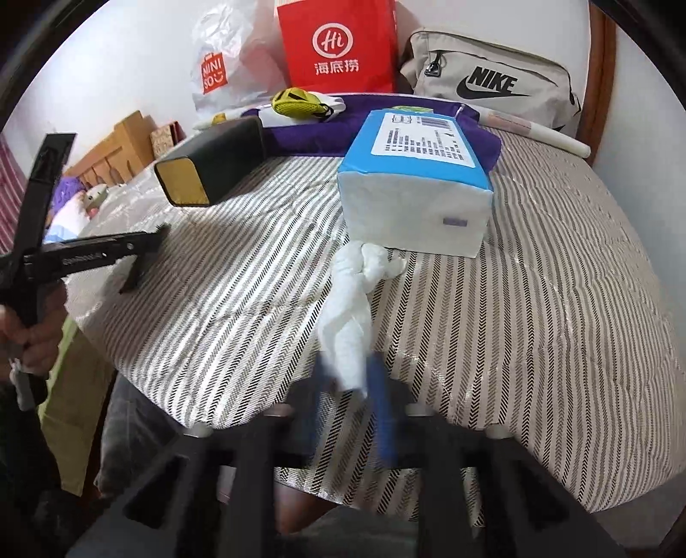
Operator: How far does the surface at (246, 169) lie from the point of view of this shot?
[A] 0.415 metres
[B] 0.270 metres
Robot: B
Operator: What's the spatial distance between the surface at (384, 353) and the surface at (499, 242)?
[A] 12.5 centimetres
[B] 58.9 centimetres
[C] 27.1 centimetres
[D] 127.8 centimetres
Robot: A
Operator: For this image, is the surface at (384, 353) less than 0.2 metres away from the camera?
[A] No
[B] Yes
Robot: B
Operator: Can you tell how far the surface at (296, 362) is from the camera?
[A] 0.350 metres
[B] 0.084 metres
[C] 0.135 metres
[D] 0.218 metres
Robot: C
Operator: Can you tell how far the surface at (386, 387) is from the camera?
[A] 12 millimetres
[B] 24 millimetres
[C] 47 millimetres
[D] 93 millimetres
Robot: D
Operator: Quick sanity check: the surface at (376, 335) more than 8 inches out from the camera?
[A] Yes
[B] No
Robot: B
